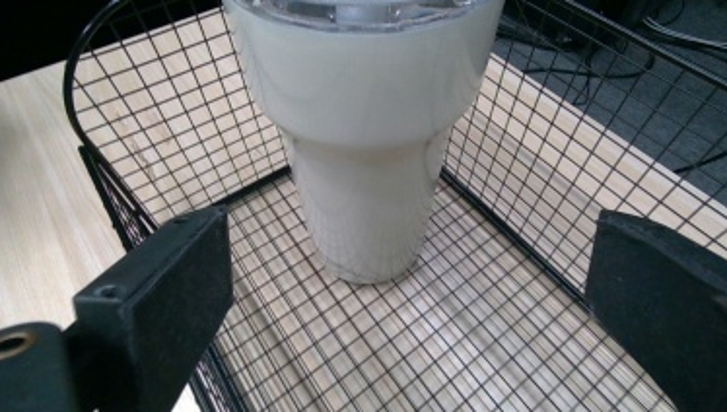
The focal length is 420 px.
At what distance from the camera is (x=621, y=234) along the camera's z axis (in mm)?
82

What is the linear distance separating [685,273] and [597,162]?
1.012ft

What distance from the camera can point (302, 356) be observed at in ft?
0.833

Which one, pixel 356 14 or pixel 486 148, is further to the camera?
pixel 486 148

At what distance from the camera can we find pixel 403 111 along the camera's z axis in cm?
13.8

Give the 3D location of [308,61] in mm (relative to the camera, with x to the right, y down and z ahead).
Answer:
(-16, -43, 124)

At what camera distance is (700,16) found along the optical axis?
1.678 meters

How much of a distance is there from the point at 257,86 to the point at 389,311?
0.567ft

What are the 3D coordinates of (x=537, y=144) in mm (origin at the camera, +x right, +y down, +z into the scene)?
(145, -51, 348)

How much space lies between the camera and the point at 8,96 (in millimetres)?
388

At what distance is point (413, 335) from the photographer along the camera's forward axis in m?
0.260

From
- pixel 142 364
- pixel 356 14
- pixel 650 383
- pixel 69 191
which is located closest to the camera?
pixel 142 364

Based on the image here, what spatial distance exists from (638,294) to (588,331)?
8.33 inches

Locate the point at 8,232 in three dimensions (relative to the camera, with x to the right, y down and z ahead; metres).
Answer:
(-0.255, 0.019, 0.304)

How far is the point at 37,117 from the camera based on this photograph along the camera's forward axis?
373mm

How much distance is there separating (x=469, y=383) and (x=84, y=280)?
0.255 m

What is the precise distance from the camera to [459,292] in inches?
10.88

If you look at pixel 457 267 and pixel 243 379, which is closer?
pixel 243 379

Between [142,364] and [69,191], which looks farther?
[69,191]

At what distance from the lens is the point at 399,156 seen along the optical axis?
0.531 feet

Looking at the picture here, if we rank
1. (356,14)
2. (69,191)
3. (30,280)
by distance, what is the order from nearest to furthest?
(356,14), (30,280), (69,191)

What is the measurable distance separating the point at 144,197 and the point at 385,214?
21.6 centimetres

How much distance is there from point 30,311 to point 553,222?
356mm
